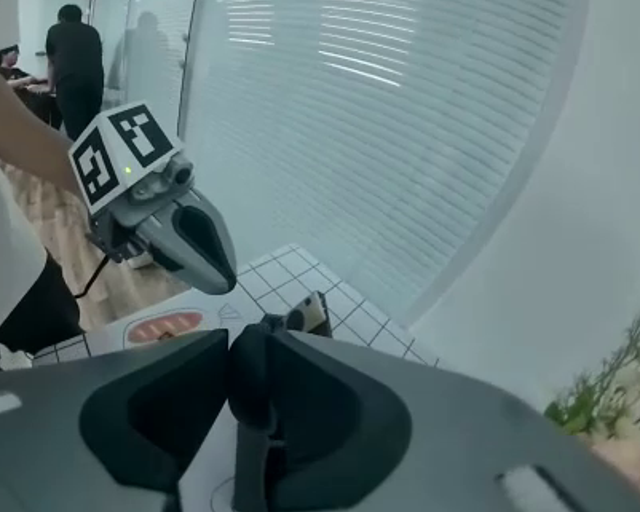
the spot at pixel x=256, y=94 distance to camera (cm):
58
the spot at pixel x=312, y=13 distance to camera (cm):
40
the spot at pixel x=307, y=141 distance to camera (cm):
56
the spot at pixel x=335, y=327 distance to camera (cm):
49
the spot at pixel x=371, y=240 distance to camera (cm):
57
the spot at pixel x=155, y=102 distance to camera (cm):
90
